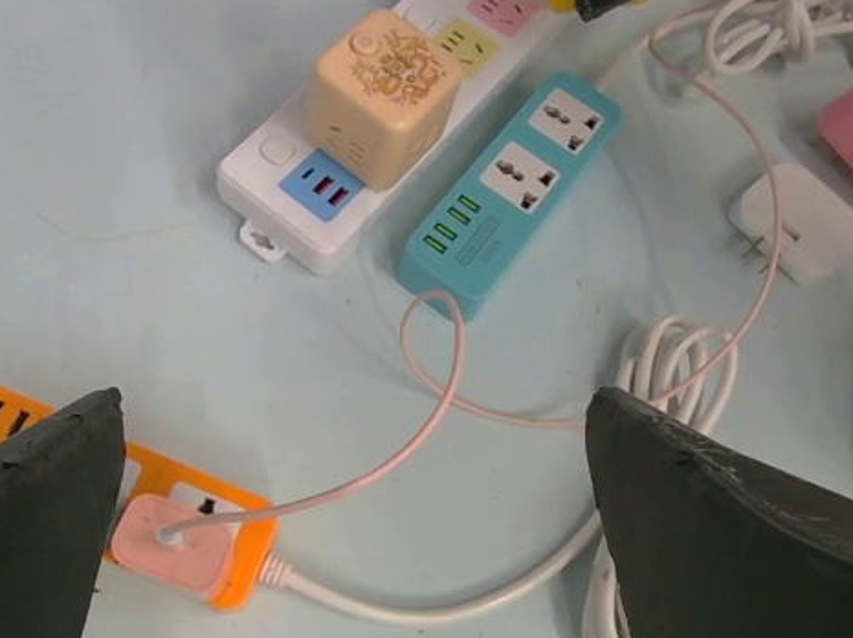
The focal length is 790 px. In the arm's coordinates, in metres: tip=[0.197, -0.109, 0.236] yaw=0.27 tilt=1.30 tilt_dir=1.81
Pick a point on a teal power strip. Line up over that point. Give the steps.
Teal power strip: pixel (472, 237)
Spot straight below the gripper: (311, 564)
Offset right in the image ≈ 0.078 m
Offset up in the image ≈ 0.157 m
Image right, in the arm's axes = (cos(yaw), sin(yaw)) = (cos(0.27), sin(0.27)) = (0.964, 0.267)
Image up, in the arm's axes = (-sin(yaw), cos(yaw)) = (-0.267, 0.964)
Move = offset right × image right + offset up × image up = 0.078 × (0.964, 0.267) + 0.157 × (-0.267, 0.964) = (0.033, 0.172) m
Goal = tip + move = (0.197, -0.109) + (0.033, 0.172) = (0.230, 0.063) m
Length of the move = √(0.033² + 0.172²) = 0.175 m
Lined up before moving (within 0.02 m)? 0.175 ≥ 0.02, so no
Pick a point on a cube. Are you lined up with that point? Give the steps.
Cube: pixel (386, 77)
Spot straight below the gripper: (311, 564)
Offset right in the image ≈ 0.027 m
Offset up in the image ≈ 0.205 m
Image right, in the arm's axes = (cos(yaw), sin(yaw)) = (cos(0.27), sin(0.27)) = (0.964, 0.267)
Image up, in the arm's axes = (-sin(yaw), cos(yaw)) = (-0.267, 0.964)
Move = offset right × image right + offset up × image up = 0.027 × (0.964, 0.267) + 0.205 × (-0.267, 0.964) = (-0.029, 0.205) m
Goal = tip + move = (0.197, -0.109) + (-0.029, 0.205) = (0.168, 0.096) m
Length of the move = √((-0.029)² + 0.205²) = 0.207 m
Lined up (within 0.02 m)? 0.207 ≥ 0.02, so no
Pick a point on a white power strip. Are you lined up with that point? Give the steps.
White power strip: pixel (477, 4)
Spot straight below the gripper: (311, 564)
Offset right in the image ≈ 0.091 m
Offset up in the image ≈ 0.315 m
Image right, in the arm's axes = (cos(yaw), sin(yaw)) = (cos(0.27), sin(0.27)) = (0.964, 0.267)
Image up, in the arm's axes = (-sin(yaw), cos(yaw)) = (-0.267, 0.964)
Move = offset right × image right + offset up × image up = 0.091 × (0.964, 0.267) + 0.315 × (-0.267, 0.964) = (0.004, 0.328) m
Goal = tip + move = (0.197, -0.109) + (0.004, 0.328) = (0.201, 0.219) m
Length of the move = √(0.004² + 0.328²) = 0.328 m
Lined up (within 0.02 m)? 0.328 ≥ 0.02, so no
